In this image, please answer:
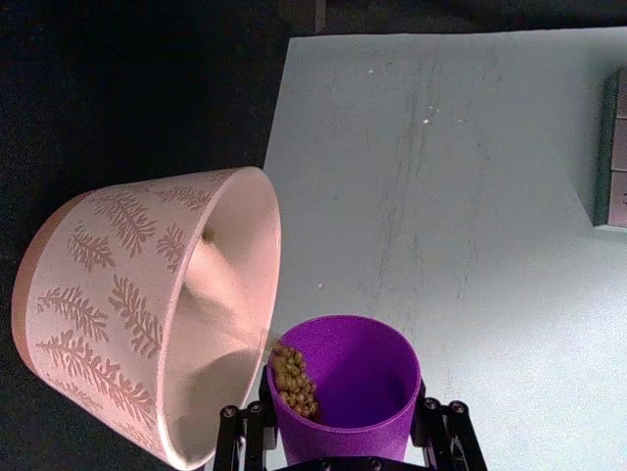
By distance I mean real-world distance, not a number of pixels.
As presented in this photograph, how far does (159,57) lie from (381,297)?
54.0 cm

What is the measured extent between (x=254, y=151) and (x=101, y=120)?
20.7 centimetres

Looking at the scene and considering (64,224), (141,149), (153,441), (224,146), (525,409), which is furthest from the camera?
(525,409)

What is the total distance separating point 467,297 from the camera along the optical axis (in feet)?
2.130

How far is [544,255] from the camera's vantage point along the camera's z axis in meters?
0.641

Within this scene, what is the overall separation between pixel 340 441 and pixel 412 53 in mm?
747

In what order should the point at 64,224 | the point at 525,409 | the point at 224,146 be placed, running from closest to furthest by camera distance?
the point at 64,224, the point at 224,146, the point at 525,409

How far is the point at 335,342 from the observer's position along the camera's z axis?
160 millimetres

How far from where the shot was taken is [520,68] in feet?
2.261

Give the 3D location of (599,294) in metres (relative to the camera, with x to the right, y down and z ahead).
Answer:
(0.466, 0.096, 0.622)

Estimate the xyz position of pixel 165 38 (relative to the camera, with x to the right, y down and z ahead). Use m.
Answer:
(-0.084, -0.112, 0.217)

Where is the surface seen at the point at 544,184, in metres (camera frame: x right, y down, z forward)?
(0.397, -0.088, 0.657)

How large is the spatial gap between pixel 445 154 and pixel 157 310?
65.5cm

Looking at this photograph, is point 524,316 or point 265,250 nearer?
point 265,250

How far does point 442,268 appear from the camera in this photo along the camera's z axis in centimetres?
66.1

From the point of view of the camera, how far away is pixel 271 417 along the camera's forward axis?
5.42 inches

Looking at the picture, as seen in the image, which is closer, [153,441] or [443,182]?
[153,441]

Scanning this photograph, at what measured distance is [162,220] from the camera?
137 millimetres

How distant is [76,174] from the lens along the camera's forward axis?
0.173m

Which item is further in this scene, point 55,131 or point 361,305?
point 361,305

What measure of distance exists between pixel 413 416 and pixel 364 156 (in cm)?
61.0

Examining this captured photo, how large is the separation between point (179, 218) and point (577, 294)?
695 mm

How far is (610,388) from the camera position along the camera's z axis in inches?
23.74
